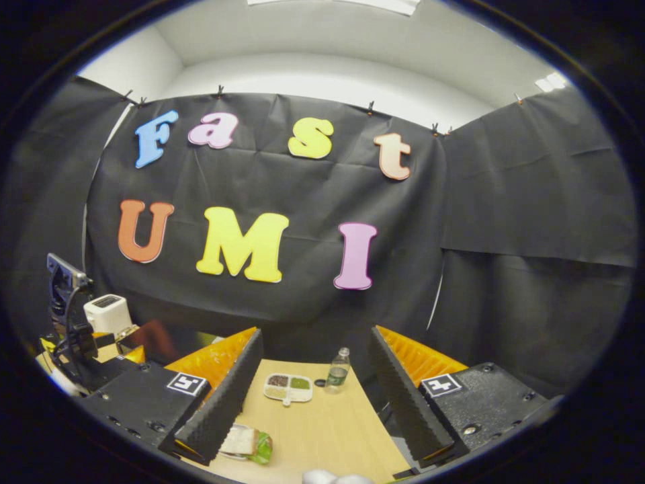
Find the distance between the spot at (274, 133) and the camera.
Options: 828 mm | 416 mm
828 mm
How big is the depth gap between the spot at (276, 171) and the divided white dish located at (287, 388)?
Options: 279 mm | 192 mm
279 mm
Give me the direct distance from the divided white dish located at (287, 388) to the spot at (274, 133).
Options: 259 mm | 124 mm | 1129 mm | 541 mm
1129 mm
